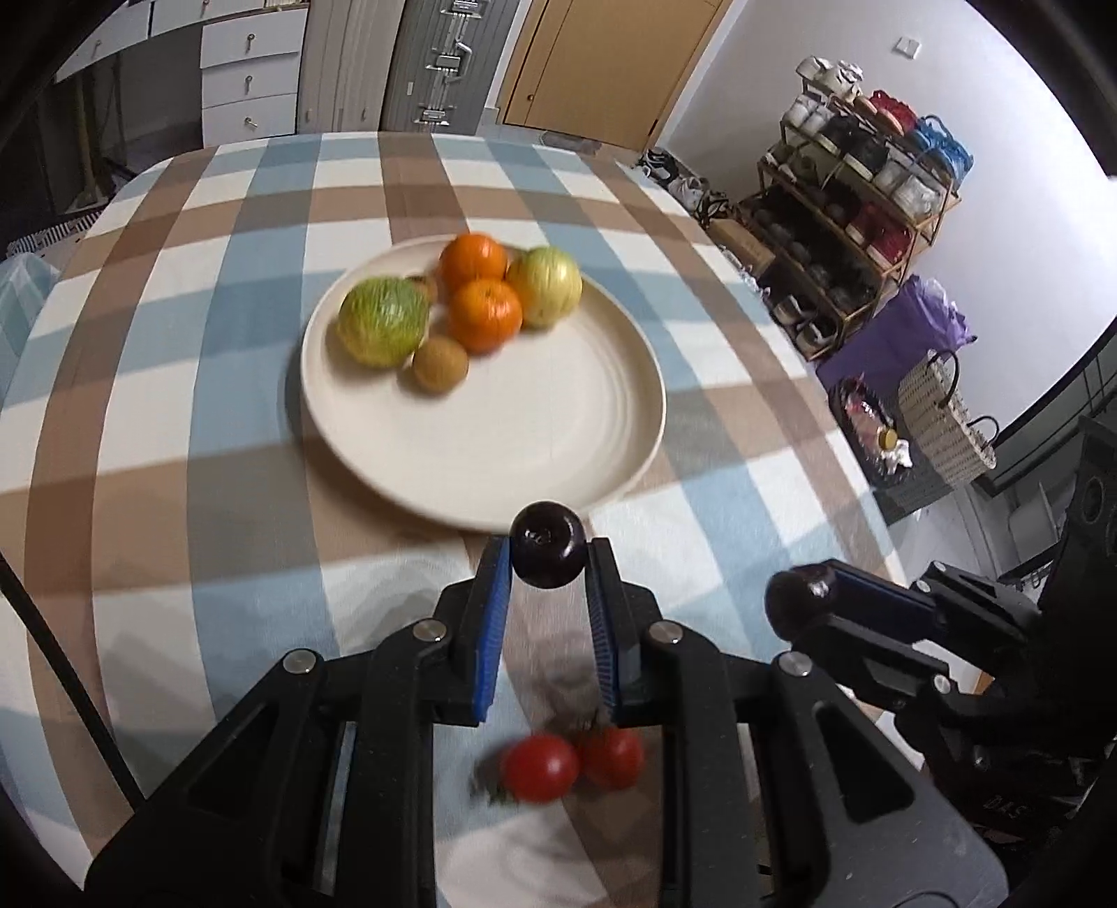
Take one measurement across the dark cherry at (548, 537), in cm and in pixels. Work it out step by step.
Real size: about 2.6 cm
Edges: (547, 501), (550, 589)
Apparent size = sqrt((550 - 547)^2 + (589 - 501)^2) = 88 px
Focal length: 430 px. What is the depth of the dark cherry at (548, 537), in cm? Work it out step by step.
Distance from the camera = focal length * real size / apparent size = 430 * 2.6 / 88 = 12.7 cm
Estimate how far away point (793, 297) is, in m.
1.494
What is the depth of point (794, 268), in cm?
142.9
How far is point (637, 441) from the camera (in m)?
0.261
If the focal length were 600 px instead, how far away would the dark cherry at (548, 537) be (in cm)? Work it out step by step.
Distance from the camera = focal length * real size / apparent size = 600 * 2.6 / 88 = 17.7 cm
